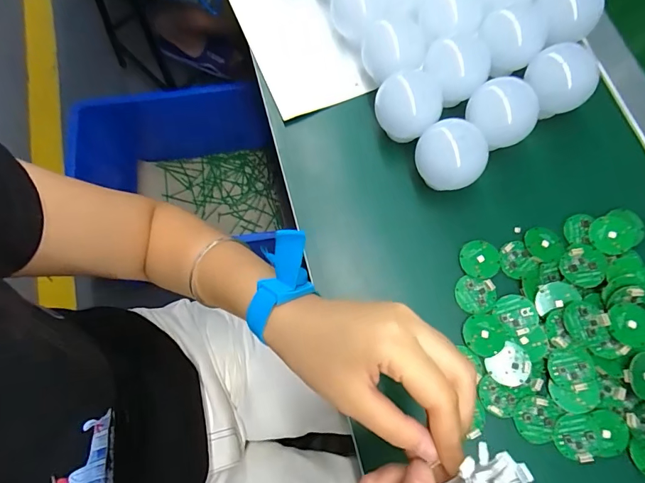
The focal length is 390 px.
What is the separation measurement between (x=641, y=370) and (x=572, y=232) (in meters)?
0.122

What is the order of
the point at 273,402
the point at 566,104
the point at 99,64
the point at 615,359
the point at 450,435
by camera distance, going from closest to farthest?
1. the point at 450,435
2. the point at 615,359
3. the point at 566,104
4. the point at 273,402
5. the point at 99,64

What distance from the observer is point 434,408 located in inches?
7.59

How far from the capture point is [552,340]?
322 millimetres

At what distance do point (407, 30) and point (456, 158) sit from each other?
14.4 centimetres

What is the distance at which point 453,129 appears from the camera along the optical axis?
0.327 metres

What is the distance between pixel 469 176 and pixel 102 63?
1.361 meters

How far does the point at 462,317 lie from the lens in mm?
342

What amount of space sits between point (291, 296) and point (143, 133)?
3.143ft

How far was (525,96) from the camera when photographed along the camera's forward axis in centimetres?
34.1

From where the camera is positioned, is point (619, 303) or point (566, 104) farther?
point (566, 104)

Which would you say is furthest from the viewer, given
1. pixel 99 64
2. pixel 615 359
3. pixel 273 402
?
pixel 99 64

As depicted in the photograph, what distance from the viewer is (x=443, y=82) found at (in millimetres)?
362

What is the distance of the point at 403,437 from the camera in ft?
0.668

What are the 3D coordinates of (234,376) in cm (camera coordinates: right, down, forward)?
(-10.8, 16.7, 49.6)

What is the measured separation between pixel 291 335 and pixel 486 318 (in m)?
0.193

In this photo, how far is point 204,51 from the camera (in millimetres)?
1046

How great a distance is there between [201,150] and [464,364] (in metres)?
1.072

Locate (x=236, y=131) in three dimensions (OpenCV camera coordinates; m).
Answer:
(-0.236, -0.305, 1.085)

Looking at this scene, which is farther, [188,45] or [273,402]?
[188,45]

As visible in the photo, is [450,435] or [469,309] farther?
[469,309]

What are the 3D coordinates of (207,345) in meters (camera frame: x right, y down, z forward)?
(-0.144, 0.130, 0.502)

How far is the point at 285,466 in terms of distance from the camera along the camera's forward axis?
51.3cm
